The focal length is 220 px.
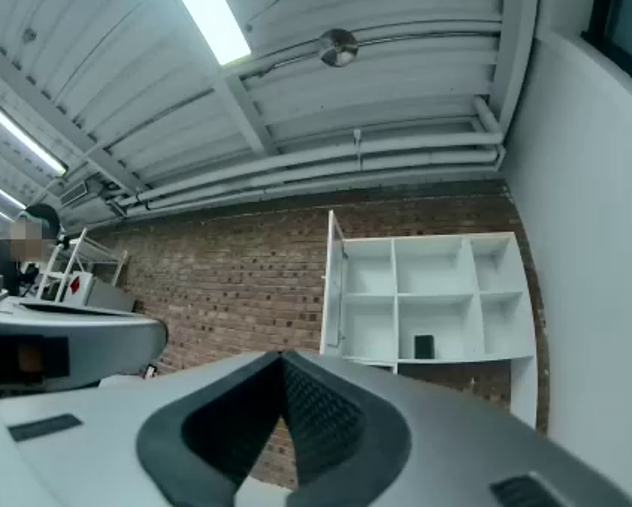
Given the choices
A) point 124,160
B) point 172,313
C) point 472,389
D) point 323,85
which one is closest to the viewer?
point 472,389

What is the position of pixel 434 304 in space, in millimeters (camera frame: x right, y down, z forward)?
(671, 288, 1216)

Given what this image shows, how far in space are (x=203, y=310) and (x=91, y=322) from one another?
71.94 inches

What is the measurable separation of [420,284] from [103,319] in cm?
144.4

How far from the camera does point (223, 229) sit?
198.4 cm

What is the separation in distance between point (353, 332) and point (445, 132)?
1.657 metres

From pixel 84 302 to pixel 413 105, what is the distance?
3052 millimetres

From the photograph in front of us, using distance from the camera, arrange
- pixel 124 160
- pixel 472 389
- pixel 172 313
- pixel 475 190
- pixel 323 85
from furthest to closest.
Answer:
pixel 124 160 → pixel 172 313 → pixel 475 190 → pixel 323 85 → pixel 472 389

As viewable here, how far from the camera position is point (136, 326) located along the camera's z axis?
0.324ft

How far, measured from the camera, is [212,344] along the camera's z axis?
152.5 cm

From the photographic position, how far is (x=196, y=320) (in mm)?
1643

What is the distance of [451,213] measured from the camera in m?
1.521

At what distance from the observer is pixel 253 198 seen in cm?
206.3

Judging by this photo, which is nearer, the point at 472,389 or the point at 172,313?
the point at 472,389

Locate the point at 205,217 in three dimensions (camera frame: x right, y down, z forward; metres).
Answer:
(-1.132, -0.368, 2.125)

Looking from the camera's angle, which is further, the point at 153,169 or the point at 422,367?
the point at 153,169

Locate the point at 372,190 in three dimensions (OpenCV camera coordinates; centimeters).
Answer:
(46.2, -50.0, 176.6)

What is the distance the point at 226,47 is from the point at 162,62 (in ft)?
2.594

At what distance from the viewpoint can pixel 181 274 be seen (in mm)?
1883

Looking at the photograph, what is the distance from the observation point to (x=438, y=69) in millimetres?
1151

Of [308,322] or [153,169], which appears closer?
[308,322]

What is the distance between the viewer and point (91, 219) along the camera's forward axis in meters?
2.609

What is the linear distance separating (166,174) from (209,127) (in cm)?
99.9
